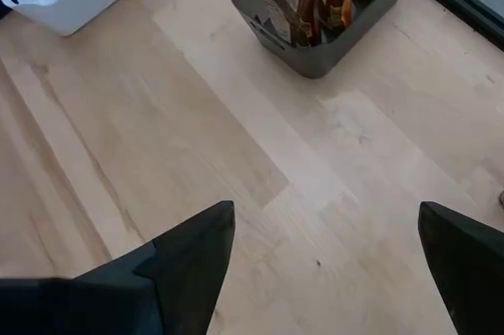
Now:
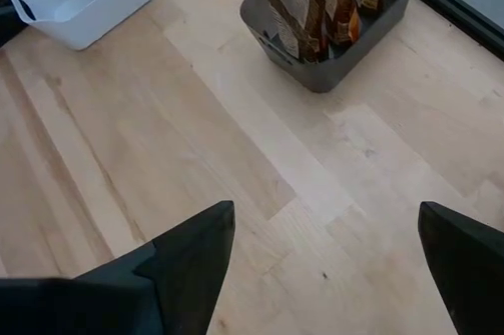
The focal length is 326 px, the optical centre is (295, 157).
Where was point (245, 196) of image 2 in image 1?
[239, 185]
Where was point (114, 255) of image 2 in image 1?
[108, 248]
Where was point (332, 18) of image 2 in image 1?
[324, 2]
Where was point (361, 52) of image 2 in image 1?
[354, 37]
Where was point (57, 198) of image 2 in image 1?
[47, 188]
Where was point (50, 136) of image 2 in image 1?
[38, 125]
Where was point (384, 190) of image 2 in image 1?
[377, 177]
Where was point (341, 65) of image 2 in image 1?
[334, 50]
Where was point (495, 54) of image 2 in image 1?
[489, 39]
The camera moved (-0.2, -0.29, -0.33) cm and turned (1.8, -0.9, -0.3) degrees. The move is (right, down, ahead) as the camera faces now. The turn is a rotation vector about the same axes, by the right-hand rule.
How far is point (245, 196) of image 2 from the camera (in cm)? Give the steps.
In image 1: (239, 185)
Lens distortion: small
With the camera's turn undone = (239, 185) rotated by (-1.8, 0.9, 0.3) degrees = (244, 195)
Shift in x = 244 - 245 = -1 px, too small to triangulate
Depth: about 40.8 cm
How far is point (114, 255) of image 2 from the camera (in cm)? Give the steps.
In image 1: (108, 248)
Lens distortion: small
With the camera's turn undone = (108, 248) rotated by (-1.8, 0.9, 0.3) degrees = (113, 257)
Shift in y = 257 - 255 = 2 px, too small to triangulate
Depth: about 41.8 cm
